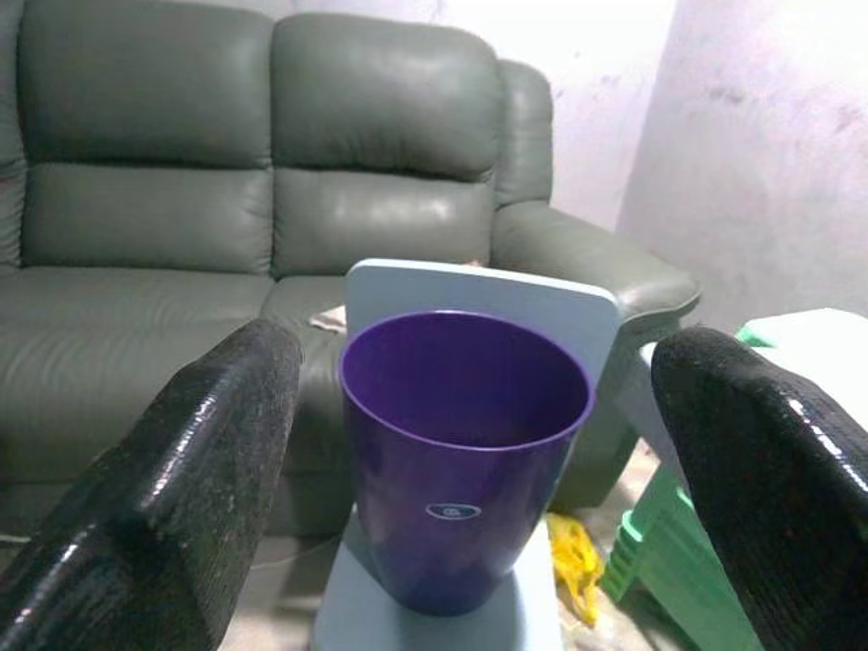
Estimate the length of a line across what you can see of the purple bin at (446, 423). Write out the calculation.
True size: about 36.2 cm
Opposite edges: (377, 576), (495, 319)
Size in the image = sqrt((495 - 377)^2 + (576 - 319)^2) = 283 px
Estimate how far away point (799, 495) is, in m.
0.063
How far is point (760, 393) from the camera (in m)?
0.070
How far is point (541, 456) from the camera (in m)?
0.521
